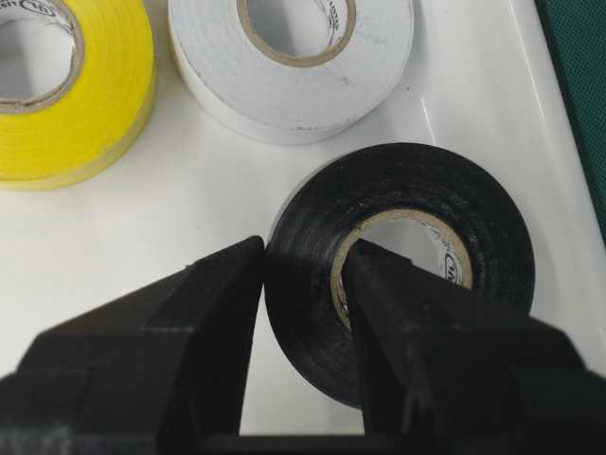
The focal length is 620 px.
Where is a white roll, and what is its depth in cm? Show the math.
Position in the image: (275, 97)
Edges: (181, 72), (401, 72)
Apparent span = 401 - 181 = 220 px
Actual span ≈ 6.9 cm
Depth = focal length · actual span / apparent span = 620 · 6.9 / 220 = 19.4 cm
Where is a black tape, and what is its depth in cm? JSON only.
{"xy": [380, 179], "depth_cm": 13.6}
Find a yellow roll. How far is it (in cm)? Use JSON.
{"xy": [62, 136], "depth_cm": 17.2}
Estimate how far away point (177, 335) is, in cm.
8.8
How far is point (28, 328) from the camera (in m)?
0.18
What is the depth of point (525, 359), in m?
0.08
